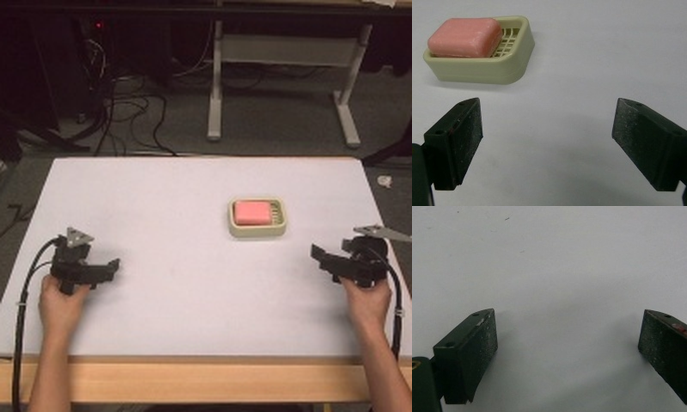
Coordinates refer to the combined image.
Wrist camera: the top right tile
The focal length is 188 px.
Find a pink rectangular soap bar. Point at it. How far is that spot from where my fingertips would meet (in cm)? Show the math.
Where the fingertips would meet: pixel (546, 113), depth ≈ 11.2 cm
Pink rectangular soap bar: pixel (465, 37), depth ≈ 20.2 cm
Ahead = object depth - fingertip depth = 20.2 - 11.2 = 9.0 cm
Right of the fingertips ≈ -8.1 cm
Down from the fingertips ≈ -7.8 cm
Straight-line distance = sqrt(ahead^2 + right^2 + down^2) = sqrt(9.0^2 + (-8.1)^2 + (-7.8)^2) = 14.4 cm
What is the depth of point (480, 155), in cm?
16.7
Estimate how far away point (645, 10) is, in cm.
24.0
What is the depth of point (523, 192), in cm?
14.2
